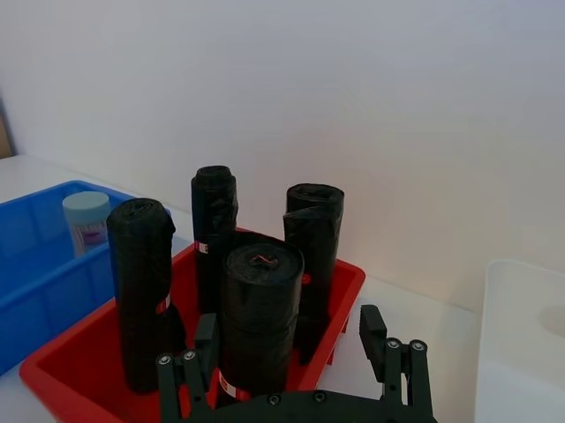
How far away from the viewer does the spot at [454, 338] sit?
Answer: 36.7cm
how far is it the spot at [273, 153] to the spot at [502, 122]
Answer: 25.6cm
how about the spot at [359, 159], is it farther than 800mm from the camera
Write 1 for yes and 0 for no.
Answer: 0
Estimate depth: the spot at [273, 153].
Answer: 45.7cm
